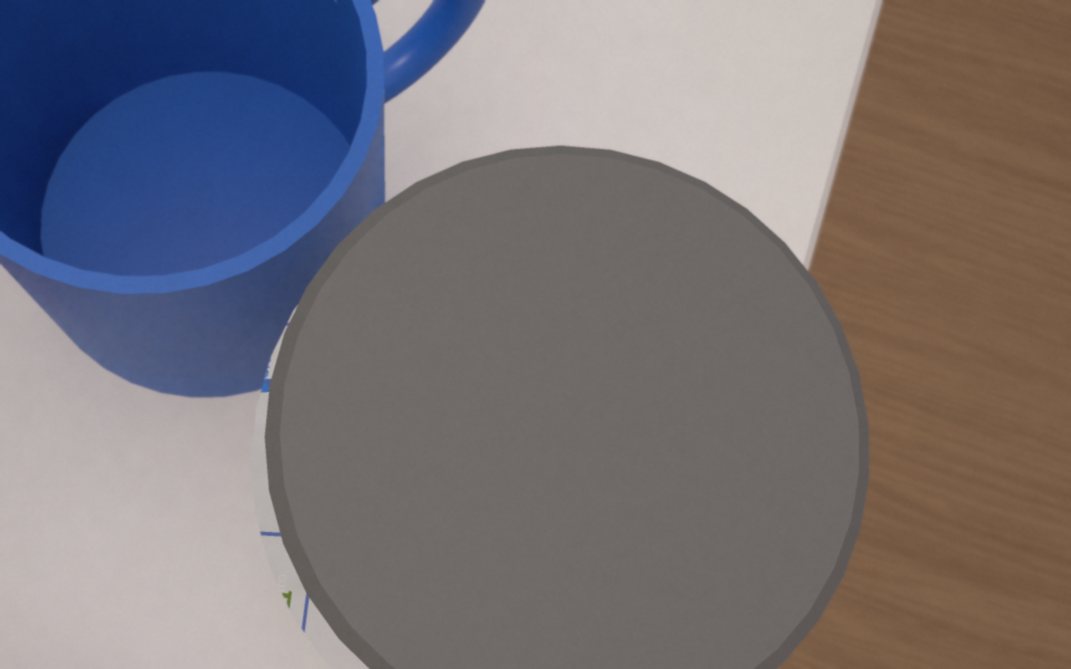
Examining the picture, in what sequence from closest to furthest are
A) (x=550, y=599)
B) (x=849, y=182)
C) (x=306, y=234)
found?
(x=550, y=599)
(x=306, y=234)
(x=849, y=182)

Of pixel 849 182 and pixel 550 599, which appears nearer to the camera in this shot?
pixel 550 599

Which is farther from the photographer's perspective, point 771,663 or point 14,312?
point 14,312

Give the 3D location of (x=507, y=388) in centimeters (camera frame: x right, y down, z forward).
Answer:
(-0.4, 0.7, 17.3)

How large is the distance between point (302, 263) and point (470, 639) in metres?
0.10

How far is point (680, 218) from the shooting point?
0.18 meters

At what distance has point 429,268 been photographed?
17.5 cm

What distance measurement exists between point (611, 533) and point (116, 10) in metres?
0.18

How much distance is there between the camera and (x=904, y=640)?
1.06 meters

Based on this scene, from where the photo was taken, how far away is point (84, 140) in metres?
0.32

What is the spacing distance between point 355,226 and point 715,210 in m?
0.10

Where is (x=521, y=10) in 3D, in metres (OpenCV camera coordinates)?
(-0.003, -0.080, 0.342)

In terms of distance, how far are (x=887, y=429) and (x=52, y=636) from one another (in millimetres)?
891

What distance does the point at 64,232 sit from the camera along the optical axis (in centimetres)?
31.3

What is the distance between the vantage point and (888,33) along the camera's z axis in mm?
1186

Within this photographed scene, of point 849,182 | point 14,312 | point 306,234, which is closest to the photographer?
point 306,234

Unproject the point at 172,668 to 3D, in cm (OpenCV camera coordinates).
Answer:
(-7.8, 7.2, 29.6)

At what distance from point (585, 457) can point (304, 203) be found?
167mm

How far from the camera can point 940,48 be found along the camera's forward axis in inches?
46.76

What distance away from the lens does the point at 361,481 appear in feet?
0.55

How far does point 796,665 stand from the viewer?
41.25 inches

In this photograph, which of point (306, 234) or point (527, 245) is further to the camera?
point (306, 234)

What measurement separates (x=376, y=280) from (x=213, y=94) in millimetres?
168
